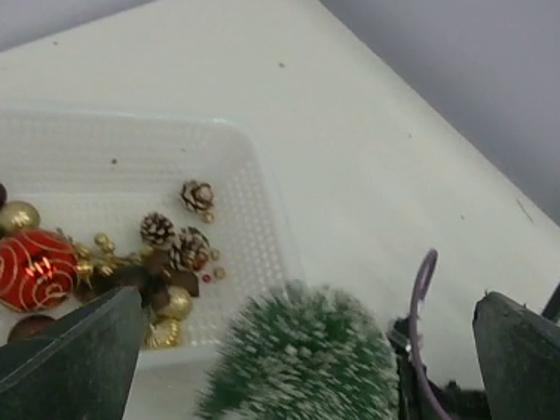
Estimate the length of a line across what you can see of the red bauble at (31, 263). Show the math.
True size ≈ 7.2 cm
Edges: (31, 229), (31, 310)
Apparent size = 310 - 229 = 81 px
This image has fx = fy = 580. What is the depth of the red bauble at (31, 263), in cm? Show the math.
Distance from the camera = focal length × true size / apparent size = 580 × 7.2 / 81 = 51.6 cm
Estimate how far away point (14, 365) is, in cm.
9.2
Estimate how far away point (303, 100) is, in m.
0.854
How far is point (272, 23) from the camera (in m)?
0.921
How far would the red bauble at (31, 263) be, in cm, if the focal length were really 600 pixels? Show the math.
Distance from the camera = focal length × true size / apparent size = 600 × 7.2 / 81 = 53.3 cm
